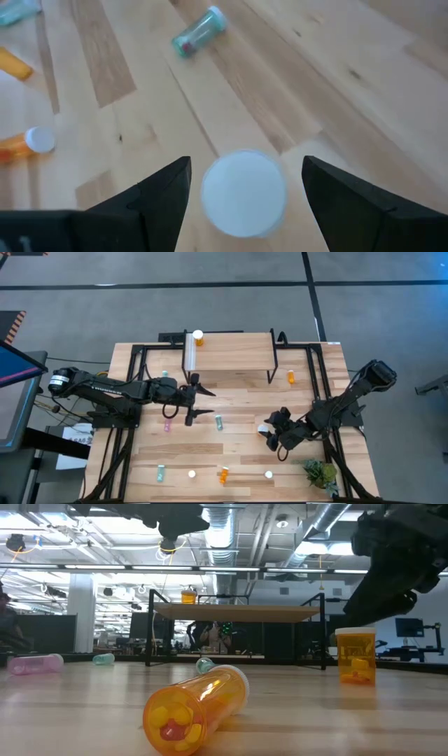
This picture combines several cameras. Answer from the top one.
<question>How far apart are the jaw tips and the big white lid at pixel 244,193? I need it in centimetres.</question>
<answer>1.9 cm.</answer>
